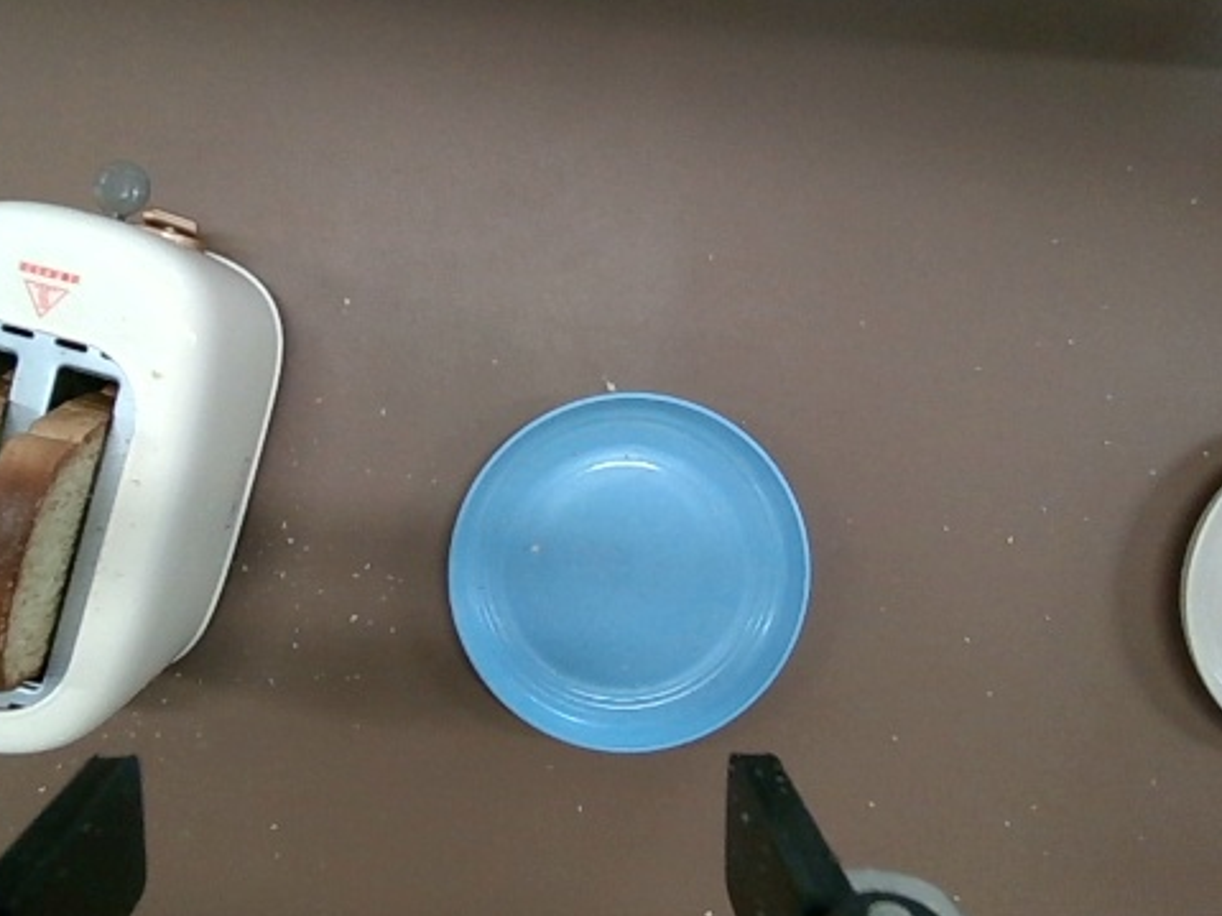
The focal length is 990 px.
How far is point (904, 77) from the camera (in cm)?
56.5
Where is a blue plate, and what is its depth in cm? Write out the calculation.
Position in the image: (631, 544)
Opposite edges: (450, 572), (809, 572)
Size in pixels = 809 − 450 = 359 px
Real size ≈ 19.8 cm
Depth = focal length × real size ÷ size in pixels = 990 × 19.8 ÷ 359 = 54.6 cm
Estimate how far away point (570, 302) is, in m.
0.56
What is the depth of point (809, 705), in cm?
57.1
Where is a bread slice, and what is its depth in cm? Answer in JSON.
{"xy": [36, 498], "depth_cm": 34.0}
